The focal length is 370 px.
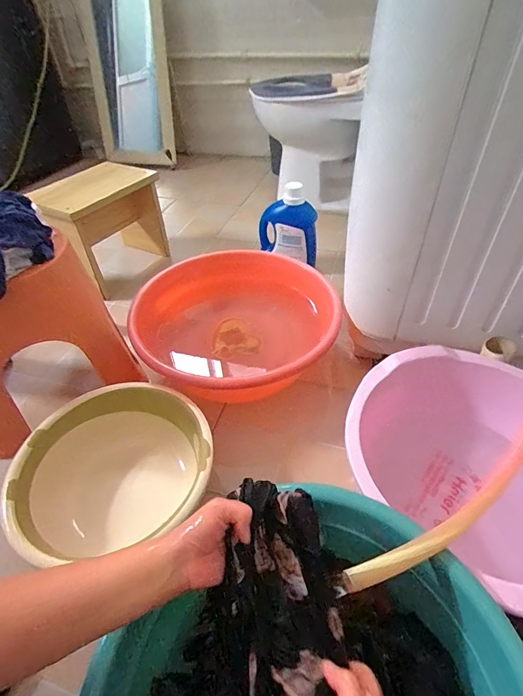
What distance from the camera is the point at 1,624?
0.294m

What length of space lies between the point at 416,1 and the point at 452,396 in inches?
23.17

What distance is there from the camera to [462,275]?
2.093ft

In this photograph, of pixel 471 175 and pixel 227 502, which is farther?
pixel 471 175

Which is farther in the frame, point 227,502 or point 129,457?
point 129,457

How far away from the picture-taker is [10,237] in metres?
0.576

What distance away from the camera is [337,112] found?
4.059ft

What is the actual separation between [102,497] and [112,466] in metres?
0.060

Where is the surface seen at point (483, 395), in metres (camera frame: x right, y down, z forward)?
(0.400, 0.086, 0.668)

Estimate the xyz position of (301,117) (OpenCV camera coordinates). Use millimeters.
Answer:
(140, -802, 1288)

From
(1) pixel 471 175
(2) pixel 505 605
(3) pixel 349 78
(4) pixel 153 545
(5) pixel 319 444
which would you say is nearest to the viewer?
(4) pixel 153 545

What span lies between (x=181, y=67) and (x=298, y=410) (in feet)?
5.811

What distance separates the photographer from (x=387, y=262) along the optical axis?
0.708 m

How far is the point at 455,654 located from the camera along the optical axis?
40.6cm

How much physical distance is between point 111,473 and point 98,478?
0.026 metres

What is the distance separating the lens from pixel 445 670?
1.329ft

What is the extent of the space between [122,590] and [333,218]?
1.380 meters

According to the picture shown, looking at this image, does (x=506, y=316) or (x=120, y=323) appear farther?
(x=120, y=323)

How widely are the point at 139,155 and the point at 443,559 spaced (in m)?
2.037

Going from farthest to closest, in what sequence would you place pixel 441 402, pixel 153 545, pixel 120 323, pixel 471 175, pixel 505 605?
1. pixel 120 323
2. pixel 441 402
3. pixel 471 175
4. pixel 505 605
5. pixel 153 545

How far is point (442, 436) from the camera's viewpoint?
678 millimetres

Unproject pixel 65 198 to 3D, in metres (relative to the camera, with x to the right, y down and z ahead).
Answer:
(-0.493, -0.377, 0.934)

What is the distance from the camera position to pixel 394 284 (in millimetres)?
704
